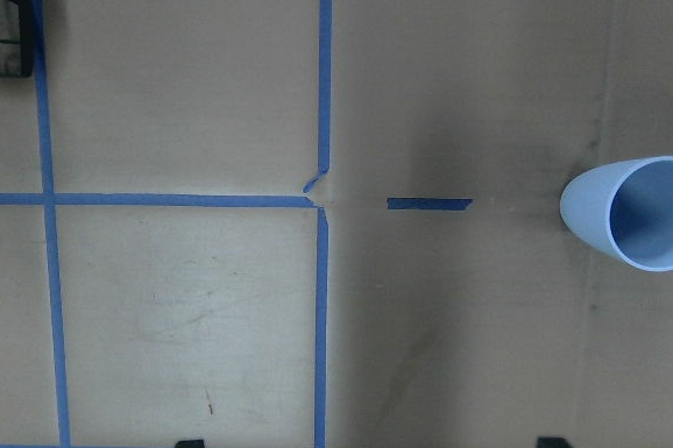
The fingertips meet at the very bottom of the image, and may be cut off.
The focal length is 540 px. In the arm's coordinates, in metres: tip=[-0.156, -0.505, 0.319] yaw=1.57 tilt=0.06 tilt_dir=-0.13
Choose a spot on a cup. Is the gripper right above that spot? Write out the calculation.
Cup: pixel (636, 210)
Where the gripper would land: (349, 256)
Error right in the picture ≈ 0.240 m
Error up in the picture ≈ 0.040 m
Picture right, in the arm's axes = (cos(yaw), sin(yaw)) = (cos(1.57), sin(1.57)) = (0.001, 1.000)
Picture up, in the arm's axes = (-sin(yaw), cos(yaw)) = (-1.000, 0.001)
Move = error right * picture right + error up * picture up = 0.240 * (0.001, 1.000) + 0.040 * (-1.000, 0.001) = (-0.040, 0.240) m
New position = tip + move = (-0.156, -0.505) + (-0.040, 0.240) = (-0.196, -0.265) m
Distance to move = sqrt((-0.040)^2 + 0.240^2) = 0.243 m
Lined up (within 0.02 m)? 0.243 >= 0.02, so no
